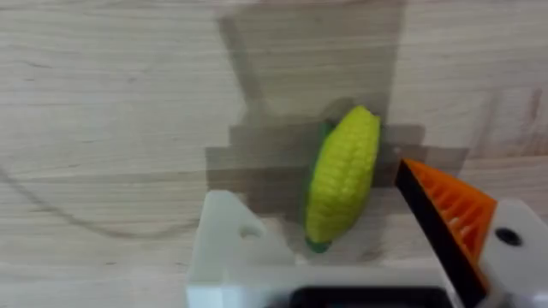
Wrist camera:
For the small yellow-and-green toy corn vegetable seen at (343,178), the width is 3.3 cm.
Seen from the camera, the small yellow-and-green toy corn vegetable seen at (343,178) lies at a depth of 16.4 cm.
